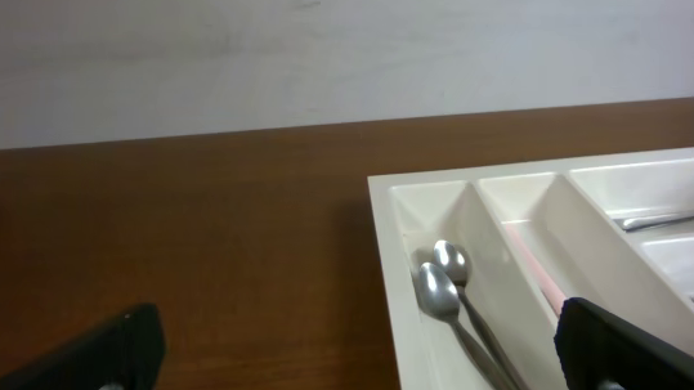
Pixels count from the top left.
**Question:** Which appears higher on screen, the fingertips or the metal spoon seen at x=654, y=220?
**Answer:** the metal spoon seen at x=654, y=220

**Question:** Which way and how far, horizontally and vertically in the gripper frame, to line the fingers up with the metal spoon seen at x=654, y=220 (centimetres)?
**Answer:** 26.9 centimetres right / 13.4 centimetres down

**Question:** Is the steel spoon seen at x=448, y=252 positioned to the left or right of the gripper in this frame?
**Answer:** right

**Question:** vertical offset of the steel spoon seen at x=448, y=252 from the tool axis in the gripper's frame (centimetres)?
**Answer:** 12.7 centimetres down

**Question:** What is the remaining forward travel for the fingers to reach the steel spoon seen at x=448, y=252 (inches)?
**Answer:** 7.8 inches

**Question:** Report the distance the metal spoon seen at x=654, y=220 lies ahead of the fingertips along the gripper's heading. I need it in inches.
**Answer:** 10.0 inches

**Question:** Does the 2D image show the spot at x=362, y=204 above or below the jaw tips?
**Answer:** above

